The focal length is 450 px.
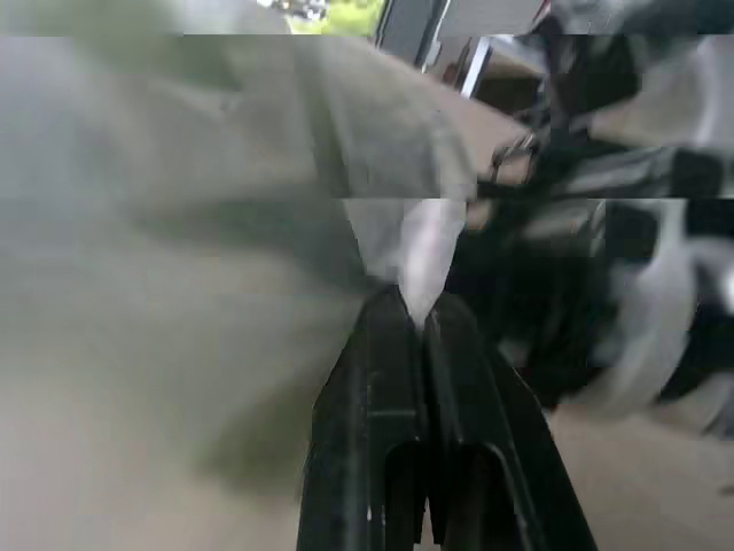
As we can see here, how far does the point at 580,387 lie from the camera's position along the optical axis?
0.386 ft

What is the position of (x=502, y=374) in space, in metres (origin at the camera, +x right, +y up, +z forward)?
(0.020, -0.014, 0.066)

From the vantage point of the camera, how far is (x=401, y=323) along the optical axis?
0.073 meters

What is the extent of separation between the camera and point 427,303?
7.8 cm

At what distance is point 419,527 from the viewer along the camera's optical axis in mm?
63

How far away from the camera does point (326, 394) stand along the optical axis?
0.220 feet

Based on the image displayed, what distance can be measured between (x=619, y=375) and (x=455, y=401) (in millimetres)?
77

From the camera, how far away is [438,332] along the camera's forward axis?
0.234 ft

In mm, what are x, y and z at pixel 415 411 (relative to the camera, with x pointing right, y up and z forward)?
(7, -18, 60)

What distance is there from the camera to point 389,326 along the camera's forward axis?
0.238ft

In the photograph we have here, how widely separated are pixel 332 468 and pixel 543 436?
0.028 meters

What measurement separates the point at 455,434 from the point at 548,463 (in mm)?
12

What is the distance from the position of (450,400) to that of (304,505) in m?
0.023

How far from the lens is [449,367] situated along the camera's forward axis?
6.5 cm

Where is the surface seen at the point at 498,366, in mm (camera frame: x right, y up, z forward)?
(20, -13, 67)

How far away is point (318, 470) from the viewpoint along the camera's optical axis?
58 mm
